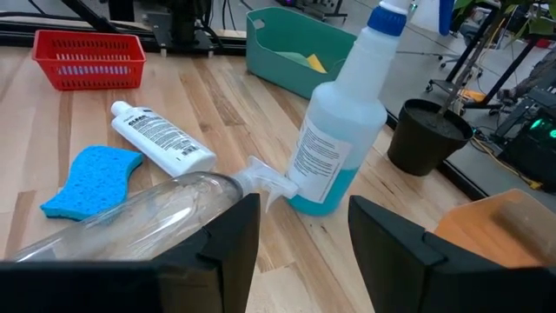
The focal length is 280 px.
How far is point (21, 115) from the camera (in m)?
0.40
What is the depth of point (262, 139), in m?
0.48
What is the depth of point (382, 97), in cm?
291.3
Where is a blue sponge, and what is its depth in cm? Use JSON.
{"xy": [93, 191], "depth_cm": 31.0}
